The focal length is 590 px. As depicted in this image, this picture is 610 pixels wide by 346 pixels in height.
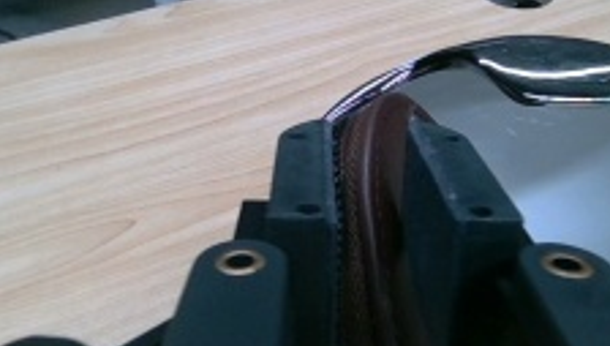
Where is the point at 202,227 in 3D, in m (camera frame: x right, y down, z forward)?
(-0.044, 0.023, 0.260)

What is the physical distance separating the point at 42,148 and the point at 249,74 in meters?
0.115

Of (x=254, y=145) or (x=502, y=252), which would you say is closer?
(x=502, y=252)

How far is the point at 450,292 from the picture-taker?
79 millimetres

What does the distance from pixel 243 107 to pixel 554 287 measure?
10.26 inches

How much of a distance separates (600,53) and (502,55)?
0.025 meters

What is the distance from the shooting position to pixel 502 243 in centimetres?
7.6

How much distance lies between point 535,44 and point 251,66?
216 millimetres

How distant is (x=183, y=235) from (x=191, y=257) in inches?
0.49

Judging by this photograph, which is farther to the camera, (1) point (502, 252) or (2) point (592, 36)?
(2) point (592, 36)

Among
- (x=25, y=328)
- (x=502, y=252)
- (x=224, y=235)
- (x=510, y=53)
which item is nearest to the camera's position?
(x=502, y=252)

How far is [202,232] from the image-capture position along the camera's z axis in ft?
0.848

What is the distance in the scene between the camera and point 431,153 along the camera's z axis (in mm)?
94

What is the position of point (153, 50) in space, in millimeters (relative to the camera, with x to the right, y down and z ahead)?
(-91, -74, 354)

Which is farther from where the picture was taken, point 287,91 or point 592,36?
point 592,36

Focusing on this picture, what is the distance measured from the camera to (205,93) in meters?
0.323

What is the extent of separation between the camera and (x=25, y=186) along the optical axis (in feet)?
0.919

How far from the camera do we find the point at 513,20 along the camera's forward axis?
0.367m

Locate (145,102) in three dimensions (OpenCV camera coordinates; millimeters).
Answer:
(-87, -39, 321)

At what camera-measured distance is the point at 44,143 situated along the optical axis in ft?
0.985

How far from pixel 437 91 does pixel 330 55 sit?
207 mm

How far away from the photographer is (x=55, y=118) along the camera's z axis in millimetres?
313

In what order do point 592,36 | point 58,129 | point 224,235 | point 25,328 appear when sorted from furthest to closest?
point 592,36 > point 58,129 > point 224,235 > point 25,328
